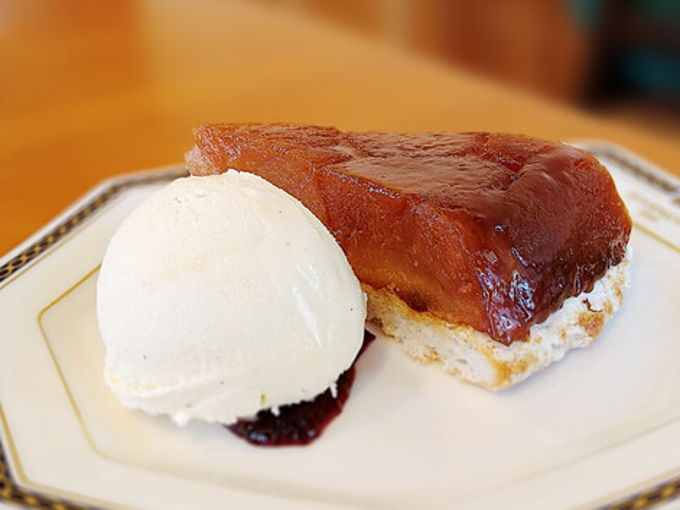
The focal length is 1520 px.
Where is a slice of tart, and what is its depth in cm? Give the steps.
Position in the image: (455, 233)
Edge pixels: (195, 133), (620, 302)
Apparent size = √((620 - 195)² + (302 - 133)²) = 457 px
Real size ≈ 11.1 cm
Distance = focal length · real size / apparent size = 1520 · 11.1 / 457 = 36.9 cm
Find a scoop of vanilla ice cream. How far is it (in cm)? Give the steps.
Position in the image: (224, 301)
Edge pixels: (97, 307), (363, 295)
Apparent size = √((363 - 97)² + (307 - 295)²) = 266 px
Real size ≈ 6.0 cm
Distance = focal length · real size / apparent size = 1520 · 6.0 / 266 = 34.3 cm
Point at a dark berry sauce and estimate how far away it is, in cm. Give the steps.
Position in the image: (299, 415)
Edge pixels: (247, 441), (373, 338)
Apparent size = √((373 - 247)² + (441 - 338)²) = 163 px
Real size ≈ 3.6 cm
Distance = focal length · real size / apparent size = 1520 · 3.6 / 163 = 33.6 cm
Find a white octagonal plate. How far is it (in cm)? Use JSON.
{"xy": [403, 425], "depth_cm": 34.0}
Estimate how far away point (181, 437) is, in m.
0.33
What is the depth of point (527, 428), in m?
0.34
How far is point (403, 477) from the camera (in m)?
0.32
